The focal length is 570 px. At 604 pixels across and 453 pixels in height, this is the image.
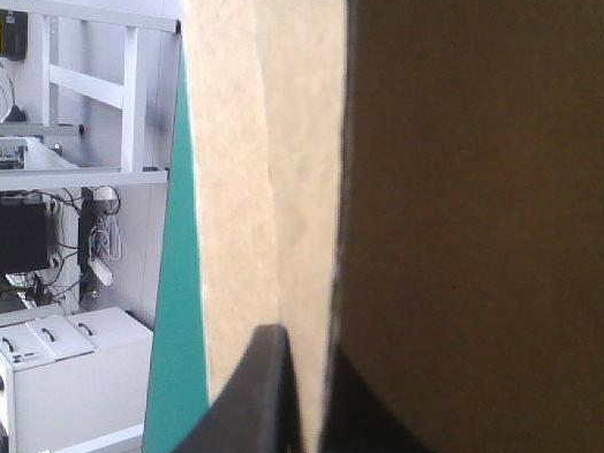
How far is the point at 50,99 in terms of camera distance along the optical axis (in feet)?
11.172

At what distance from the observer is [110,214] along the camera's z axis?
10.104 ft

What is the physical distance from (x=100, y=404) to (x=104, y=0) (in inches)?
77.39

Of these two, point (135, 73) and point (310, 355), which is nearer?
point (310, 355)

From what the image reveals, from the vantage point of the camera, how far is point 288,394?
0.099 meters

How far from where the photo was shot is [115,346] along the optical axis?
2.638 meters

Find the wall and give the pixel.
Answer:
(478,198)

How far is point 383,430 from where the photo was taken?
0.257ft

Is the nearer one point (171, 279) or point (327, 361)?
point (327, 361)

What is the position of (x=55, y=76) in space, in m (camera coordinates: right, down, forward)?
(-1.412, -0.862, 3.250)

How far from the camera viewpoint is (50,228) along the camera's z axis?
333.5 cm

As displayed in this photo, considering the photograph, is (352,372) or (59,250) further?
(59,250)

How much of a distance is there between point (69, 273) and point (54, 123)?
0.930 meters

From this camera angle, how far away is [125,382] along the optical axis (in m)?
2.700

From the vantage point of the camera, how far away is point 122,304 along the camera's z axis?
305.6cm

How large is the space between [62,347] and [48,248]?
36.92 inches

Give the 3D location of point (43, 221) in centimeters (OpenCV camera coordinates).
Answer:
(-150.7, -2.7, 330.8)

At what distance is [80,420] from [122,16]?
180.1 centimetres
